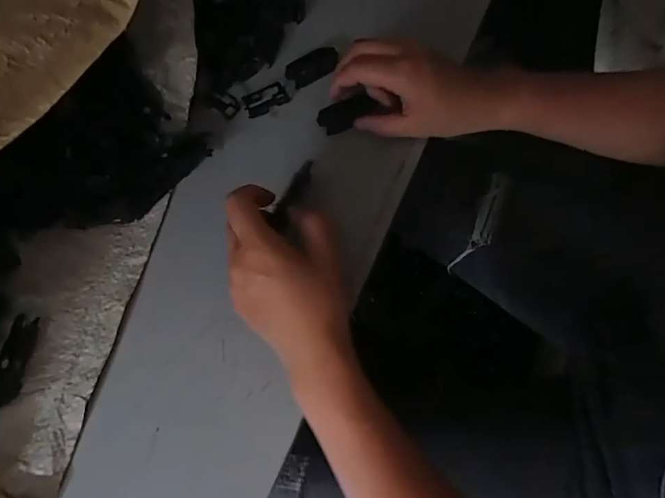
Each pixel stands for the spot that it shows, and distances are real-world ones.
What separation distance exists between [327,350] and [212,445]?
0.394 feet

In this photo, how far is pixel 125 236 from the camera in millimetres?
383

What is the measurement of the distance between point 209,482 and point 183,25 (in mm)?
355

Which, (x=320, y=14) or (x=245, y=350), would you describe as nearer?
(x=245, y=350)

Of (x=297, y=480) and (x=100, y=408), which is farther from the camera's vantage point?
(x=297, y=480)

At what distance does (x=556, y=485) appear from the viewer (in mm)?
398

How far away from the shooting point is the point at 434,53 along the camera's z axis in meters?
0.350

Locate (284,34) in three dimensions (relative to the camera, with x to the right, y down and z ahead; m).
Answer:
(-0.046, -0.207, 0.445)

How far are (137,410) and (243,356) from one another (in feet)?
0.280

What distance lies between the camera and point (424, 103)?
355 millimetres

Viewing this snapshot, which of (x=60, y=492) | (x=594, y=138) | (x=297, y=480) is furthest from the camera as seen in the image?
(x=297, y=480)

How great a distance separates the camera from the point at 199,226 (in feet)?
1.249

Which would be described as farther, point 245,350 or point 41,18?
point 245,350

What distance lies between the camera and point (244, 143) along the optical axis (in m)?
0.400

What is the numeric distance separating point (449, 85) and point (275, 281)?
0.200 metres

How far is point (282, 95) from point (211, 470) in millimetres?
312

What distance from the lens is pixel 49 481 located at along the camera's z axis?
31.9 centimetres

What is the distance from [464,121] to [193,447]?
31.8cm

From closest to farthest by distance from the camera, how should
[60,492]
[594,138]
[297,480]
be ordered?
[60,492]
[594,138]
[297,480]

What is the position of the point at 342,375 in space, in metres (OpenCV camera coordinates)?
(0.006, 0.078, 0.283)

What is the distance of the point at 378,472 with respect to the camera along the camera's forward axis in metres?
0.269

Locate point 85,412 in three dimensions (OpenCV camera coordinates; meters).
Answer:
(-0.181, 0.120, 0.335)

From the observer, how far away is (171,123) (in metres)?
0.397
